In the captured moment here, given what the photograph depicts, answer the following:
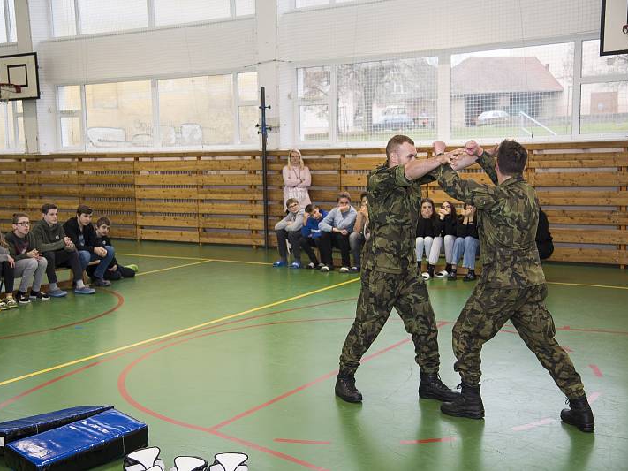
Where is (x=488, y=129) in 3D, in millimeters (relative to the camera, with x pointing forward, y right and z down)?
(12742, 3206, -1954)

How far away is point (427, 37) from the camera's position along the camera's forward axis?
13.1 meters

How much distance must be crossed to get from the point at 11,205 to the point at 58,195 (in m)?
1.76

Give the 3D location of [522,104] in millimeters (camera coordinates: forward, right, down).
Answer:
(12376, 3728, -2339)

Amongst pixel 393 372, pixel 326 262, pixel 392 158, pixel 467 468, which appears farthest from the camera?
pixel 326 262

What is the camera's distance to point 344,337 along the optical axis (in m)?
7.26

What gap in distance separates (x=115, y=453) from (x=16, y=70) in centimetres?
1607

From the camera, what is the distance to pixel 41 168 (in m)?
17.8

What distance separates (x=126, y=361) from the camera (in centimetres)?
648

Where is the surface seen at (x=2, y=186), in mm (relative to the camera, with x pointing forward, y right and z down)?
(18657, -8527, -1353)

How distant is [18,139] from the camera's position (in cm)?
1870

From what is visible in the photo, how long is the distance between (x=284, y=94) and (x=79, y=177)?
6.19m

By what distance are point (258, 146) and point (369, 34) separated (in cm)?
346

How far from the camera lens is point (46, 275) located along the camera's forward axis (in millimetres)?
10449

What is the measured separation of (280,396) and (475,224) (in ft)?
19.4

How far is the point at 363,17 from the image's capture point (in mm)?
13716

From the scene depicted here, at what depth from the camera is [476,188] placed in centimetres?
451

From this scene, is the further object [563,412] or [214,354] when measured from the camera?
[214,354]

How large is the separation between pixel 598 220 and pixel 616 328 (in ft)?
15.4

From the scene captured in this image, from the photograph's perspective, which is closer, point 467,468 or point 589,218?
point 467,468

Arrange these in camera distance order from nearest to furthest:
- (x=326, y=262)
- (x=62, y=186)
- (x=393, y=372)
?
(x=393, y=372) < (x=326, y=262) < (x=62, y=186)

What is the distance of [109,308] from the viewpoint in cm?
896
